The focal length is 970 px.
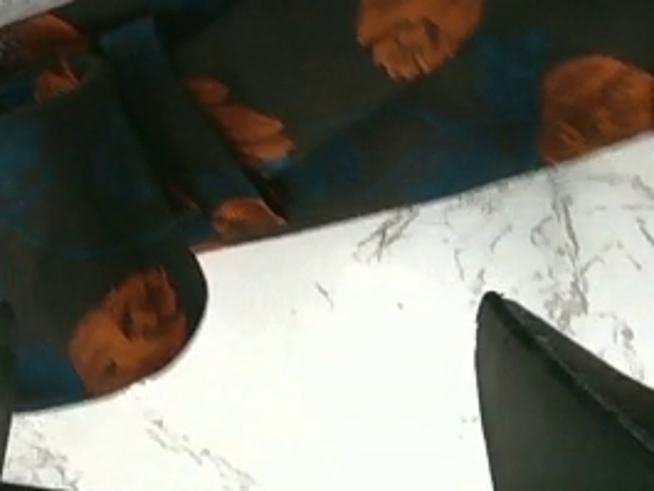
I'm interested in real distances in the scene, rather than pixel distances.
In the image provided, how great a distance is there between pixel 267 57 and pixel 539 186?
59mm

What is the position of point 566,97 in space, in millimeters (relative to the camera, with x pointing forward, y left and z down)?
(171, -41, -26)

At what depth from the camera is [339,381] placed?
0.759ft

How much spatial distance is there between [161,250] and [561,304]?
0.282ft

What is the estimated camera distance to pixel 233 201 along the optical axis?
19.0cm

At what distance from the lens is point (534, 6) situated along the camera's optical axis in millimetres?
161

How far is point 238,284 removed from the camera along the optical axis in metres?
0.222

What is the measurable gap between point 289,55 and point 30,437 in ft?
0.509

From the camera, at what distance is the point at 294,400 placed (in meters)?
0.239

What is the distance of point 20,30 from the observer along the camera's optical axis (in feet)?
0.615

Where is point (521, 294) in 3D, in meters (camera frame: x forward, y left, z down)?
(0.205, -0.040, 0.010)

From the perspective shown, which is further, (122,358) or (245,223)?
(245,223)

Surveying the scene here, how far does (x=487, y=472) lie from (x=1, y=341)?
138 mm

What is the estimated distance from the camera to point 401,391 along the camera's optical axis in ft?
0.750

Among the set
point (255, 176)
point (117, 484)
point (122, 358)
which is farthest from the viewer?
point (117, 484)

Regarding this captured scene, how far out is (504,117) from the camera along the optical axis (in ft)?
0.575

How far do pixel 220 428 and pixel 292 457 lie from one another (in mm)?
20

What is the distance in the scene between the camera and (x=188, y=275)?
17.2 cm

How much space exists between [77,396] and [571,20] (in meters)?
0.105

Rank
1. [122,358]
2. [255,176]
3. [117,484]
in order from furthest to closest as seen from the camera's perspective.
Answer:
[117,484] > [255,176] > [122,358]

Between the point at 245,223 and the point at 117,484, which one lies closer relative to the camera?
the point at 245,223

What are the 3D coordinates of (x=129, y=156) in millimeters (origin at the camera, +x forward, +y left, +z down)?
(169, 35, -16)
